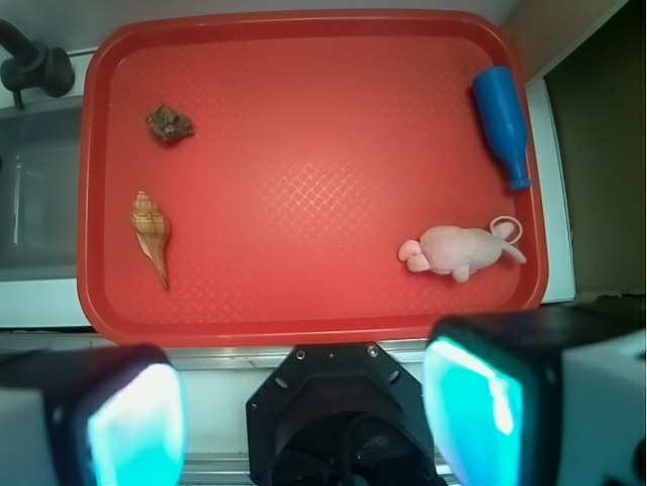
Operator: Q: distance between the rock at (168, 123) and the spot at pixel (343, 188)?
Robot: 15.9 cm
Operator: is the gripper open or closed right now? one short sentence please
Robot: the gripper is open, with its two fingers well apart.
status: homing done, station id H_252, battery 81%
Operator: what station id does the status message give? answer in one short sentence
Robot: the station id is H_252.
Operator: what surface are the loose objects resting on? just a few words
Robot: a red plastic tray
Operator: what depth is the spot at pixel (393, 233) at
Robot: 29.4 cm
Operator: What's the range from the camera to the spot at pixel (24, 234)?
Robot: 30.0 cm
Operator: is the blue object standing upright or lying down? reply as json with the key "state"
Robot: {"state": "lying down"}
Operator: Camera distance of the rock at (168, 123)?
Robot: 27.3 cm
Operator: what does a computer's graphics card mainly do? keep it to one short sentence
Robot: it renders the images and video that get shown on the screen.
